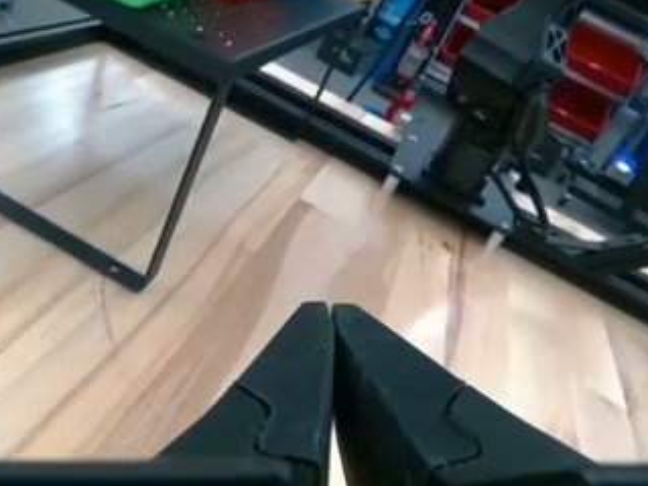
Query: Which is nearer in depth, the point at (616, 267) or the point at (638, 224)?
Result: It looks like the point at (616, 267) is nearer.
Query: how far between the point at (289, 76) and the point at (378, 175)
Answer in cm.
Result: 18.3 cm
Query: How far away does the point at (620, 27) sit from the point where this was shot? Answer in cm.
Result: 377.1 cm, roughly.
Query: How far into the scene is the point at (378, 175), counting from the camera? Answer in cm.
Result: Roughly 62.5 cm.
Query: Tell me how far it is between the point at (616, 267) and the point at (606, 100). Answer in cm.
Result: I get 360.3 cm.
